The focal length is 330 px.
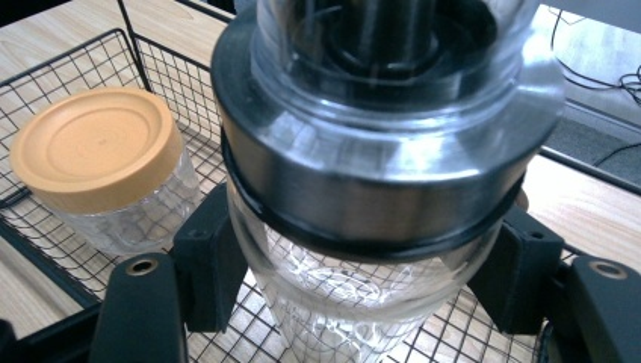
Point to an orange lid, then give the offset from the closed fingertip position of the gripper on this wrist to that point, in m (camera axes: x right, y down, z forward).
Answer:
(94, 148), offset (-0.131, -0.024, 0.064)

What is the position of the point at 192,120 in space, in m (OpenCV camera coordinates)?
(-0.119, -0.057, 0.307)

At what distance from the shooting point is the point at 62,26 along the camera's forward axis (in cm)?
38.7

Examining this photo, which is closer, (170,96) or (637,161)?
(170,96)

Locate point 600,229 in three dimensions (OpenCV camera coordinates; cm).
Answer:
(22.7, 3.9, 26.3)

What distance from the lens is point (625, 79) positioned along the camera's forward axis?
1454 millimetres

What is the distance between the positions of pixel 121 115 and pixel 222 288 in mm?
163

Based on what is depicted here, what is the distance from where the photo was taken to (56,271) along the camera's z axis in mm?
136

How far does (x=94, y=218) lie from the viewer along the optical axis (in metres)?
0.17

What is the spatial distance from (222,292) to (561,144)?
149.9cm

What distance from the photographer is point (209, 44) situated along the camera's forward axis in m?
0.38

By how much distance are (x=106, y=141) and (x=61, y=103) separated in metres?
0.04

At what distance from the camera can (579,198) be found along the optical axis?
280 millimetres

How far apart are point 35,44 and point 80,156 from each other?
0.30 m

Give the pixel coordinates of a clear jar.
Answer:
(363, 301)

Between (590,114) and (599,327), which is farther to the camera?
(590,114)

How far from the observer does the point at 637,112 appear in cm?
132.3

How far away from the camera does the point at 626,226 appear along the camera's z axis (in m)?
0.27

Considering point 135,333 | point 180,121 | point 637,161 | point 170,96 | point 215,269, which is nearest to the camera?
point 135,333
